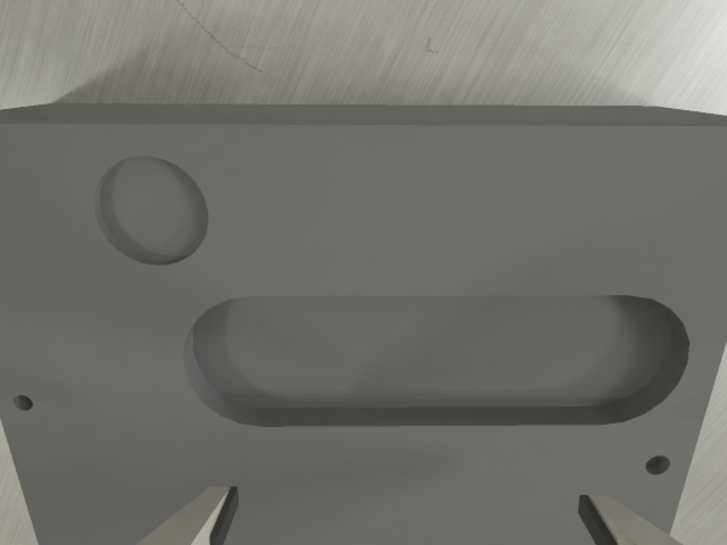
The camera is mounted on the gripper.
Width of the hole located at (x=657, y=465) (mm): 7 millimetres
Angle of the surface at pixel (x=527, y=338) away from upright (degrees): 90 degrees
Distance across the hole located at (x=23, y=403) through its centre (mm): 5 millimetres
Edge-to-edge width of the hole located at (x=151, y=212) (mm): 27 millimetres
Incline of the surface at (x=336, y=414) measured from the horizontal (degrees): 90 degrees
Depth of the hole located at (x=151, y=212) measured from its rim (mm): 3 millimetres
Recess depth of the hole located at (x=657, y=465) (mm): 5 millimetres
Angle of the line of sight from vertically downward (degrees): 22 degrees
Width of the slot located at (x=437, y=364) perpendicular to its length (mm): 41 millimetres
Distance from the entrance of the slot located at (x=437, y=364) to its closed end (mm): 9 millimetres
